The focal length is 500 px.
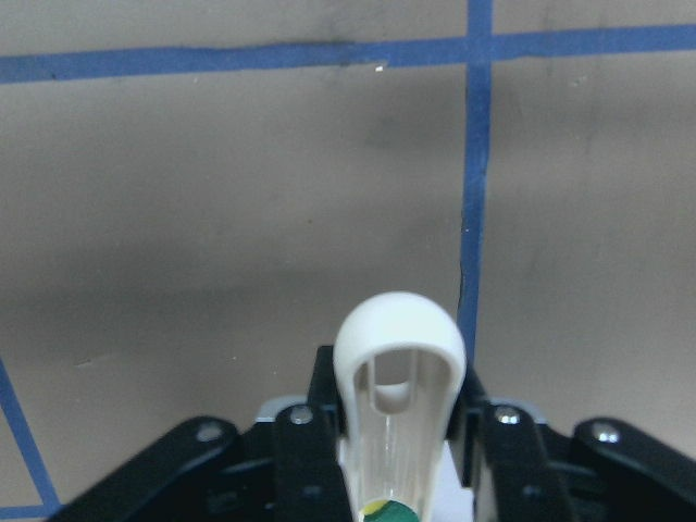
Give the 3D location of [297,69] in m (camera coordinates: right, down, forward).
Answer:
(-0.022, -0.077, 0.203)

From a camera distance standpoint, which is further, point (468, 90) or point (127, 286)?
point (127, 286)

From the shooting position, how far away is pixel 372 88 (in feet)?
0.678

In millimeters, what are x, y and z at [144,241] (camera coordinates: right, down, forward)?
(-95, -8, 229)

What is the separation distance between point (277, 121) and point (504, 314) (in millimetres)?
141

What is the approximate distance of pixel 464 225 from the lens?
0.754 feet

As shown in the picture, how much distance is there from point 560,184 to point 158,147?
17.6cm

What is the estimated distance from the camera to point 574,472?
0.336ft

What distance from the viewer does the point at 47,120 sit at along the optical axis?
0.210 metres

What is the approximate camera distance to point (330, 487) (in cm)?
8.3

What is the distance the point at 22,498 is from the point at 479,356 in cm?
26.7

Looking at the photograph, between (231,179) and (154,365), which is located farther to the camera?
(154,365)

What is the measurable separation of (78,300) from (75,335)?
2.0cm

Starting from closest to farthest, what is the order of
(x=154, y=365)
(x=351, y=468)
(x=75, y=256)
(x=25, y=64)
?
(x=351, y=468) < (x=25, y=64) < (x=75, y=256) < (x=154, y=365)

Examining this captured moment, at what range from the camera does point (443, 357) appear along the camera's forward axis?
0.128 metres

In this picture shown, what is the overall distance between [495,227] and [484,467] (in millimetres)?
153

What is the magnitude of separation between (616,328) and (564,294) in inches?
1.38

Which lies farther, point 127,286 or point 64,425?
point 64,425

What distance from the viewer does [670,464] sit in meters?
0.093

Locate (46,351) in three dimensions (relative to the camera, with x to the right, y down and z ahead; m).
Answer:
(-0.152, 0.046, 0.249)

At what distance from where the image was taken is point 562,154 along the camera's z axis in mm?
219

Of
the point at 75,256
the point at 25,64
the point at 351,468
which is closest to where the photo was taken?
the point at 351,468

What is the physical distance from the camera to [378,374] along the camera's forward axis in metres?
0.211
